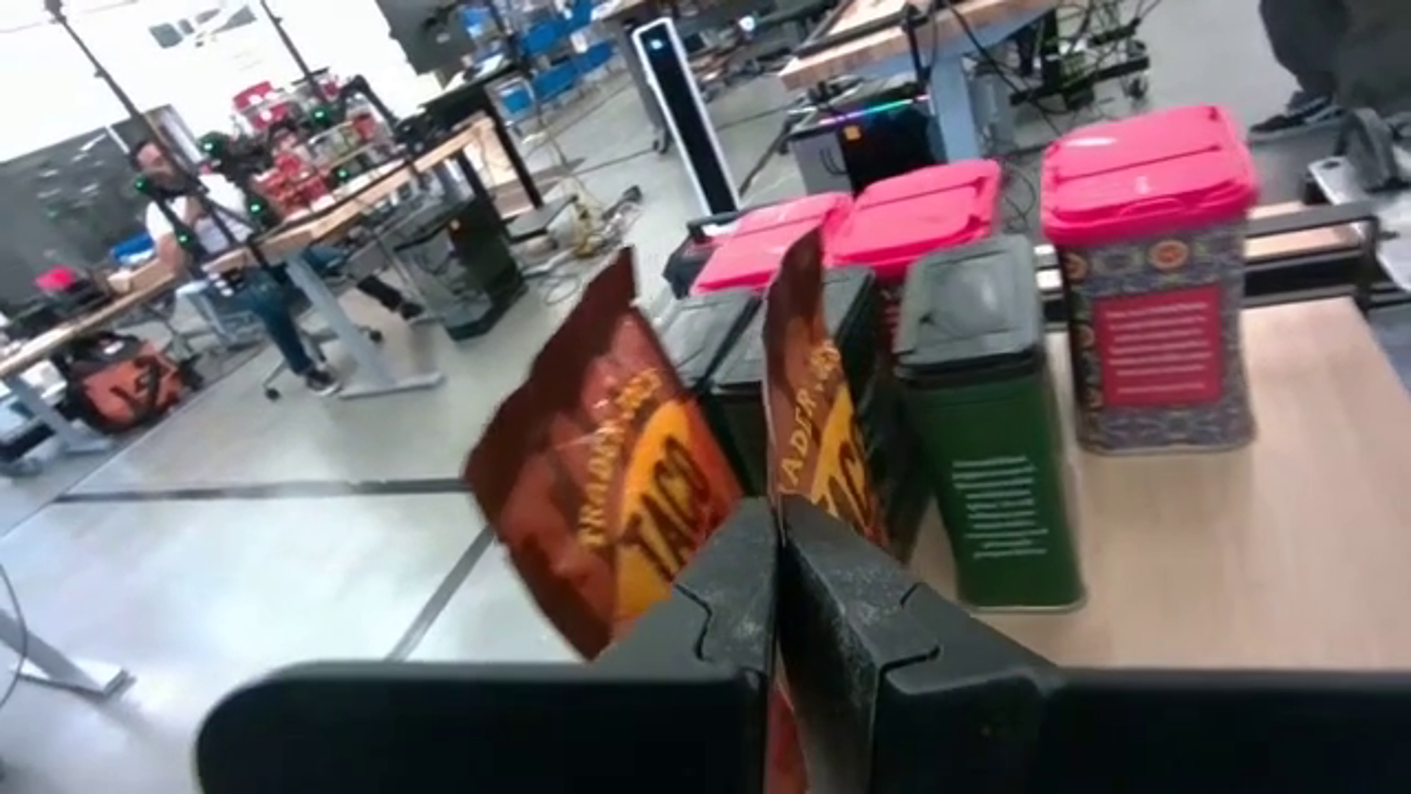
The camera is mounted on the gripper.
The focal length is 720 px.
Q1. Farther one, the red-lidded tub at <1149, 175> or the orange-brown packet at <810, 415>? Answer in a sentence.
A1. That's the red-lidded tub.

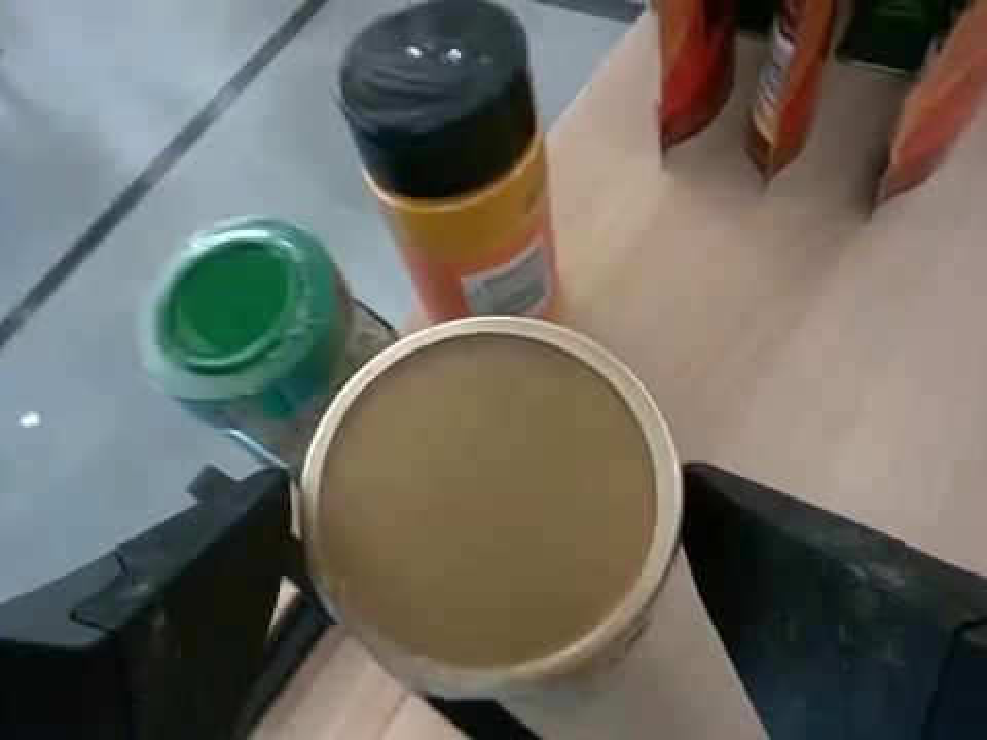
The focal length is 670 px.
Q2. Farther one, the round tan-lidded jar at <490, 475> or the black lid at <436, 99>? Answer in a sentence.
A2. That's the black lid.

